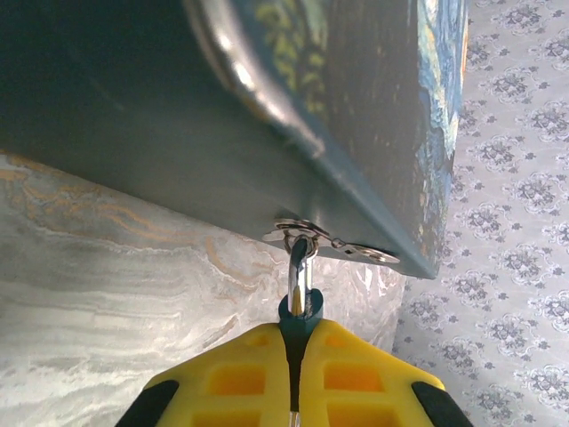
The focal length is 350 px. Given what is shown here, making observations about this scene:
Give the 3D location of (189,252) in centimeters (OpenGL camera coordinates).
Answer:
(-3.9, -1.5, -13.9)

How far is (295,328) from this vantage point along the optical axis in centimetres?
8.4

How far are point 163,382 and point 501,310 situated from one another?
2.088 ft

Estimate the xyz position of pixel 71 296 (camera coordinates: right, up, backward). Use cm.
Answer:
(-6.4, -2.4, -10.1)

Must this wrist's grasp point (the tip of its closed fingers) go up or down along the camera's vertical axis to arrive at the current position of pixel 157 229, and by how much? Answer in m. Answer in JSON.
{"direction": "up", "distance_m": 0.029}

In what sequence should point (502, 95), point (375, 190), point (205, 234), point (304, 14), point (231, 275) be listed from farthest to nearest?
1. point (502, 95)
2. point (231, 275)
3. point (205, 234)
4. point (375, 190)
5. point (304, 14)

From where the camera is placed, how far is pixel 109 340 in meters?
0.11

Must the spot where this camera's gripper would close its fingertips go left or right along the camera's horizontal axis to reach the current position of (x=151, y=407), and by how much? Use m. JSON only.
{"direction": "left", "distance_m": 0.023}

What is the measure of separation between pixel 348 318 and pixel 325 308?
67 mm

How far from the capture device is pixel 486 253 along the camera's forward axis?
580 millimetres

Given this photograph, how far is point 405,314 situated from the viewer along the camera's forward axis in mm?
633

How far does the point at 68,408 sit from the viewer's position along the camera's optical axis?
10.6 cm

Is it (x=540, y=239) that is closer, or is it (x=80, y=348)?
(x=80, y=348)

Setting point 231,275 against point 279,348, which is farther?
point 231,275

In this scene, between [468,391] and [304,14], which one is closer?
[304,14]

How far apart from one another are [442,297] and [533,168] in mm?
259

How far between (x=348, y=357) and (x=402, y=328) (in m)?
0.62

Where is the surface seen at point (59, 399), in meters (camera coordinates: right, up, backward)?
(-0.069, -0.056, -0.103)

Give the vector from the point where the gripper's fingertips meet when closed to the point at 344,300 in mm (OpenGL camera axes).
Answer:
(49, -43, -224)

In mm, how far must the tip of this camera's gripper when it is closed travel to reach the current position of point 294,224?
32

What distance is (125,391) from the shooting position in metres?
0.12

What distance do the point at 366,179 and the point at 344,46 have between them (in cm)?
2.2

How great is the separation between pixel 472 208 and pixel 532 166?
4.32 inches

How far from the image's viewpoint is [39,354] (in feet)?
0.32

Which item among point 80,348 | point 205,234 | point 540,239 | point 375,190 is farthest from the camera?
point 540,239

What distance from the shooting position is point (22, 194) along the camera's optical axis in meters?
0.09

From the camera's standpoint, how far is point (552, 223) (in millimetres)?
541
